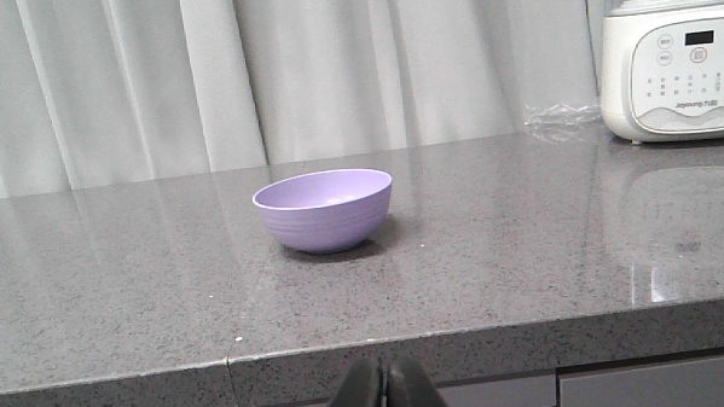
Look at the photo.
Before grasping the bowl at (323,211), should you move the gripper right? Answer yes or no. No.
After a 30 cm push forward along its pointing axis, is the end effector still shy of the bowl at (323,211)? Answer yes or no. Yes.
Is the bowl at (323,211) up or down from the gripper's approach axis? Down.
